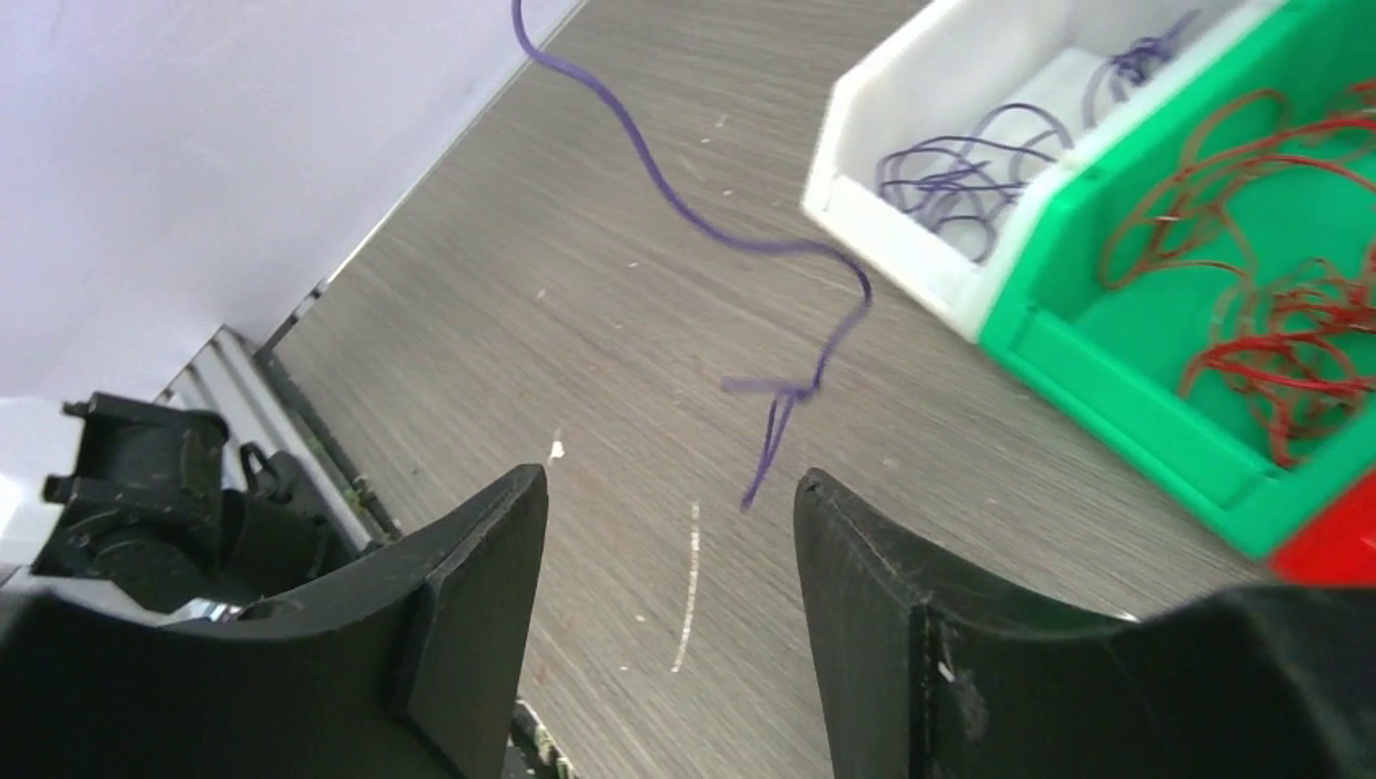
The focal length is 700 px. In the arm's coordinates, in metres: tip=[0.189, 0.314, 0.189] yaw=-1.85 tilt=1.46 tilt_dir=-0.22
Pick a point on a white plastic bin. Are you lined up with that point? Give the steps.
White plastic bin: pixel (982, 55)
Going straight down, the gripper lands at: (855, 653)
Offset right in the picture ~ 0.112 m
Offset up in the picture ~ 0.263 m
Picture right, in the arm's axes = (cos(yaw), sin(yaw)) = (cos(-1.85), sin(-1.85)) = (-0.276, -0.961)
Picture up, in the arm's axes = (-sin(yaw), cos(yaw)) = (0.961, -0.276)
Move = offset right * picture right + offset up * picture up = 0.112 * (-0.276, -0.961) + 0.263 * (0.961, -0.276) = (0.222, -0.180) m
New position = tip + move = (0.189, 0.314) + (0.222, -0.180) = (0.411, 0.134) m
Length of the move = sqrt(0.222**2 + (-0.180)**2) = 0.286 m
Lined up (within 0.02 m)? 0.286 >= 0.02, so no
